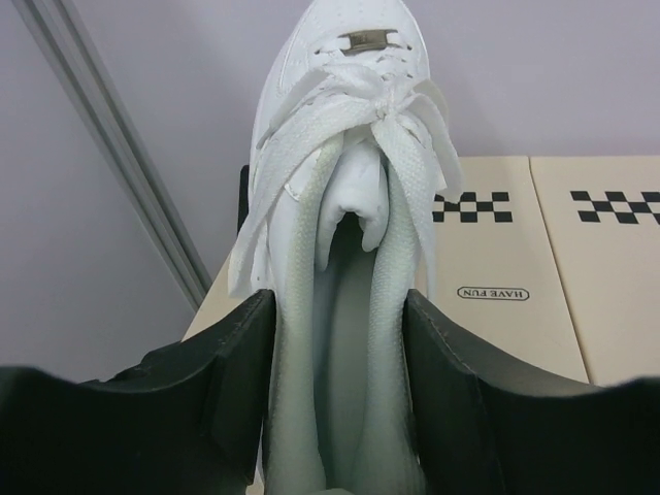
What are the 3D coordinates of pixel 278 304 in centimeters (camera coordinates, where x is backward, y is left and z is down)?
(-12.7, 1.8, 1.8)

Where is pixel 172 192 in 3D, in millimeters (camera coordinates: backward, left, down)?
(-474, 192, -66)

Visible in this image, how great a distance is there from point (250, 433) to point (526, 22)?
321mm

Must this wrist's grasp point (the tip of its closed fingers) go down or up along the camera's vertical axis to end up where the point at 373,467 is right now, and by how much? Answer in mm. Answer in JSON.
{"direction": "down", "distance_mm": 44}

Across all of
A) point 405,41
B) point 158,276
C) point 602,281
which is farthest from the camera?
point 158,276

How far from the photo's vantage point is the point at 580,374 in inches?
7.96

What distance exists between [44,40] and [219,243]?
0.880ft

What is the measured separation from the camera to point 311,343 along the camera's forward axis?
125mm

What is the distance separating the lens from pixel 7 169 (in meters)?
0.323

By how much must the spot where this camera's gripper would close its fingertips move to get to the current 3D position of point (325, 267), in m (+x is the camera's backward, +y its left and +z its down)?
(0.010, 0.004, -0.012)

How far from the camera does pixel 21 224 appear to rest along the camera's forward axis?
0.334m

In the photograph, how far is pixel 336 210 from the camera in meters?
0.124

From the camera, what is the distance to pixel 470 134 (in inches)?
13.84

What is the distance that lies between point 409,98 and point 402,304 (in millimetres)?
67

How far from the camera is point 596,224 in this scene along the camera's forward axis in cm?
27.9

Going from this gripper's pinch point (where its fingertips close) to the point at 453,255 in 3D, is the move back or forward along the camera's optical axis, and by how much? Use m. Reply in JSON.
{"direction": "forward", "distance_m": 0.127}

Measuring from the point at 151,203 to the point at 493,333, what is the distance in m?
0.395

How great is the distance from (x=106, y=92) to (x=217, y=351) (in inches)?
15.60

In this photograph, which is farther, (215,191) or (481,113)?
(215,191)

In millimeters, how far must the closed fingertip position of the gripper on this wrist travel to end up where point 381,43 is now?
98

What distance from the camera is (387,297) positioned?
0.128 m

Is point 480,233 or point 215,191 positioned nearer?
point 480,233

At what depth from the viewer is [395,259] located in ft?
0.421

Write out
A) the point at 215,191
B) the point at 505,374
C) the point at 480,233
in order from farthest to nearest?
the point at 215,191, the point at 480,233, the point at 505,374

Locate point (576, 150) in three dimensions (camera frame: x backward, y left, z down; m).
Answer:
(-0.341, -0.207, -0.084)

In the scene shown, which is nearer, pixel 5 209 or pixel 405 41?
pixel 405 41

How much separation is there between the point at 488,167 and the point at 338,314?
0.258m
